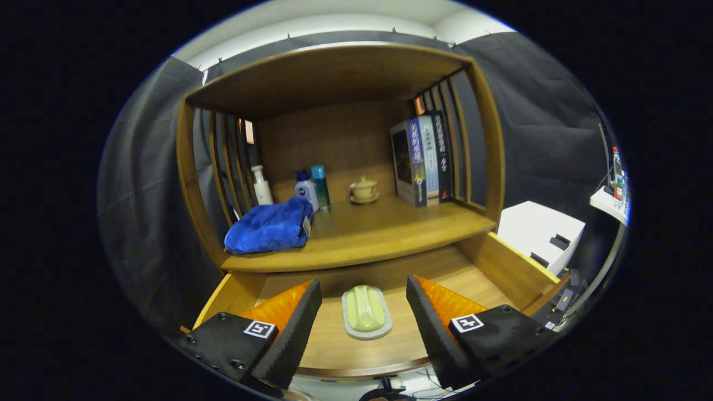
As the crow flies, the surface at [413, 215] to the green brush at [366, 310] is 261 mm.
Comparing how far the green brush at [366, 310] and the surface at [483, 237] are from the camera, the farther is the surface at [483, 237].
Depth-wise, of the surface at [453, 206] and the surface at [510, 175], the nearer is the surface at [453, 206].
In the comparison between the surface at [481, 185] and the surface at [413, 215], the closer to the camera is the surface at [413, 215].
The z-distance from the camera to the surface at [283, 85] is 319 mm.
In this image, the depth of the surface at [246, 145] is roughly 447 mm.
